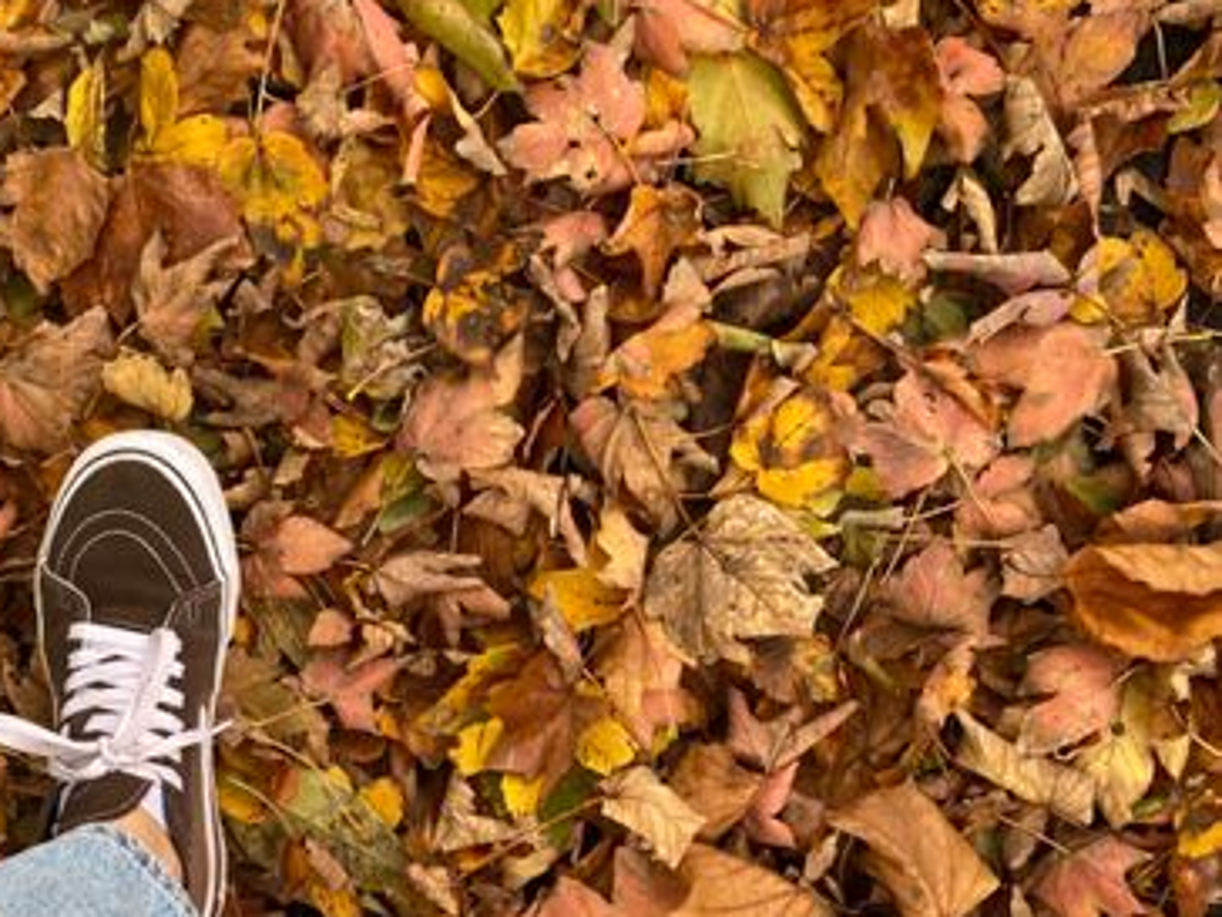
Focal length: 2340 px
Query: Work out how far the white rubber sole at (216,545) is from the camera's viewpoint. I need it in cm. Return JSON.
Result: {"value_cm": 118.9}
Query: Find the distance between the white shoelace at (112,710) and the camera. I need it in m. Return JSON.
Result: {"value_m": 1.195}
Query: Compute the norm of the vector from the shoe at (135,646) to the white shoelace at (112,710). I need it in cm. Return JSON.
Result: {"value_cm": 3.5}
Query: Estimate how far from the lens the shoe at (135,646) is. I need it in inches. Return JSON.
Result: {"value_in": 47.2}
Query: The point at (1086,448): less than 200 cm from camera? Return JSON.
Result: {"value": true}
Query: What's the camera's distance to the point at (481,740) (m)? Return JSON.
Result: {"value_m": 1.168}
